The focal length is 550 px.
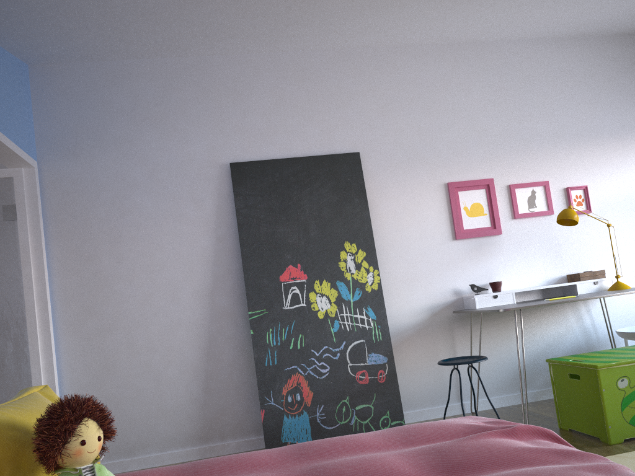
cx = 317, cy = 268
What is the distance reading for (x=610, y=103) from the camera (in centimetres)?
448

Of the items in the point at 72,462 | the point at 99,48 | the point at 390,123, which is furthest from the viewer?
the point at 390,123

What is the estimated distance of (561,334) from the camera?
4219 mm

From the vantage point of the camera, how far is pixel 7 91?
10.9ft

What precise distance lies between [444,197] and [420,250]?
452 mm

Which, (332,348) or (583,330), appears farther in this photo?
(583,330)

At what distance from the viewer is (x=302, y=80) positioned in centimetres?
409

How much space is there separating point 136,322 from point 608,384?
2.90 meters

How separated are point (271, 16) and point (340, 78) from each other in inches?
40.4

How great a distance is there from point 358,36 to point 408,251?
1571 millimetres

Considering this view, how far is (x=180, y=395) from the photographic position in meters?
3.74

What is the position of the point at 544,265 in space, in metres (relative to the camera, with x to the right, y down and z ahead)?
(1.76, -0.02, 4.25)

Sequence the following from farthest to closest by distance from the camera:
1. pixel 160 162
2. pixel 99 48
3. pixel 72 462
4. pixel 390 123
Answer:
pixel 390 123 → pixel 160 162 → pixel 99 48 → pixel 72 462

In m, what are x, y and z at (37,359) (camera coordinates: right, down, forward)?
(-1.79, 0.58, 3.51)

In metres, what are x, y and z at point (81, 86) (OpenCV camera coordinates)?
(-1.65, -1.27, 3.83)

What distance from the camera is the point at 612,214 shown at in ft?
14.4

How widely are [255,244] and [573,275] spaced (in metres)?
2.41

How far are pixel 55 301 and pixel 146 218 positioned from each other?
81 cm

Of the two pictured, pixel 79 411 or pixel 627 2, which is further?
pixel 627 2

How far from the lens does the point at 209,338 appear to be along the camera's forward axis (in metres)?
3.81

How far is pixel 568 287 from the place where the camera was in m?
4.15

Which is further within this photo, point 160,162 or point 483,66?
point 483,66

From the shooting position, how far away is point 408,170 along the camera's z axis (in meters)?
4.15
